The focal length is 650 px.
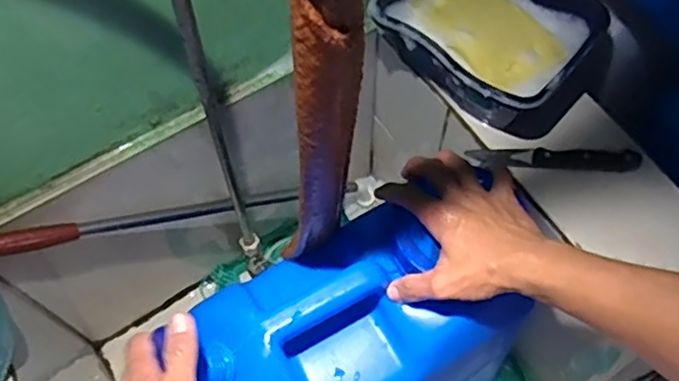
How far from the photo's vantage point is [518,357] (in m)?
0.905

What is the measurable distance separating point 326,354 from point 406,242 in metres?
0.121

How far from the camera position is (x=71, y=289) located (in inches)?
38.02

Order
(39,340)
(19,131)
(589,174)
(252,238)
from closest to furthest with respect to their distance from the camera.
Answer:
1. (19,131)
2. (589,174)
3. (252,238)
4. (39,340)

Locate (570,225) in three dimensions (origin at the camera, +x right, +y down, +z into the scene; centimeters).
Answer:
(23.2, 3.5, 63.5)

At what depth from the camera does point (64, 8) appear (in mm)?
520

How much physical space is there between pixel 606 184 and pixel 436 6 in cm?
25.7

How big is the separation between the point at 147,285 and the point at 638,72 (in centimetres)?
73.5

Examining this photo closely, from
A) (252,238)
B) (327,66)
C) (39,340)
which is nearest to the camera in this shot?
(327,66)

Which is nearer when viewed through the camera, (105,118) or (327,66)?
(327,66)

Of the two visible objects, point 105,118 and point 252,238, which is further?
point 252,238

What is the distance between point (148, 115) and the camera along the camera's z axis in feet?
2.190

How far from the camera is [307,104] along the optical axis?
1.173 feet

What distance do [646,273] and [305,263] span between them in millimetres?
311

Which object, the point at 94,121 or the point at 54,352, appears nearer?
the point at 94,121

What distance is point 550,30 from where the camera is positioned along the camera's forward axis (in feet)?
2.179

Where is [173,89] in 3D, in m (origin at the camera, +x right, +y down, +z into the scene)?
(-0.163, -0.099, 0.658)

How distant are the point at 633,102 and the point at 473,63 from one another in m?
0.257

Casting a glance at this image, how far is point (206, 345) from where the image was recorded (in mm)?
520

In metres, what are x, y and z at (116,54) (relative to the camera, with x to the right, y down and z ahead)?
(-0.192, -0.117, 0.579)

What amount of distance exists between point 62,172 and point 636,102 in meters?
0.649

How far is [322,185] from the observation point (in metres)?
0.460

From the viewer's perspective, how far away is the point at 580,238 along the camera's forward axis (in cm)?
63.0
